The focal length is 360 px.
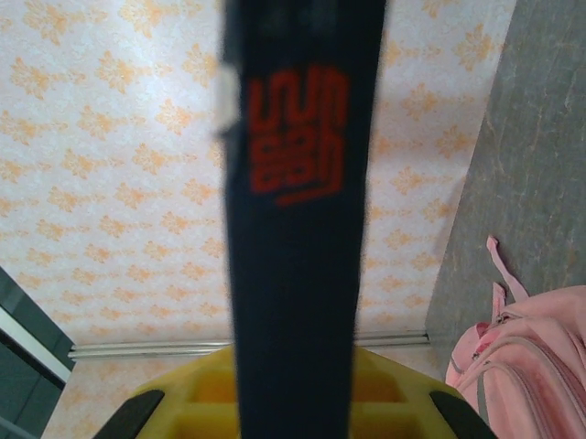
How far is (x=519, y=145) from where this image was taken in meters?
0.444

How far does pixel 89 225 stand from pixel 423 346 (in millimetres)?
829

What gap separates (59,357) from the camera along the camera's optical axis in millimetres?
2357

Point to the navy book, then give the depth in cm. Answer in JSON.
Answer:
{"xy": [298, 237], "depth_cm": 4.4}

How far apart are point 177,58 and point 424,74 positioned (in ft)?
1.125

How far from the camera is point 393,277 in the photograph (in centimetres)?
79.2

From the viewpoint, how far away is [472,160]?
574 mm

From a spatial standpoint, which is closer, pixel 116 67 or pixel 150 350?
pixel 116 67

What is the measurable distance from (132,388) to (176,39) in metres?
0.832

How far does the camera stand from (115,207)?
0.656 m

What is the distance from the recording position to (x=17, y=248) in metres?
0.722

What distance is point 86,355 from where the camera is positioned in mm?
951

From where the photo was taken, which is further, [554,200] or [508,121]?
[508,121]

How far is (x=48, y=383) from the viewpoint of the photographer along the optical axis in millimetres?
2479

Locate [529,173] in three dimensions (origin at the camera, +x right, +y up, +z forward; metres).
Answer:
(0.281, 0.052, 0.428)

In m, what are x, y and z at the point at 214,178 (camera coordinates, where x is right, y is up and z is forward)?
(-0.141, 0.065, 0.616)

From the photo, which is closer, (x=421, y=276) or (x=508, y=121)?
(x=508, y=121)

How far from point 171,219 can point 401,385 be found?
0.665 meters
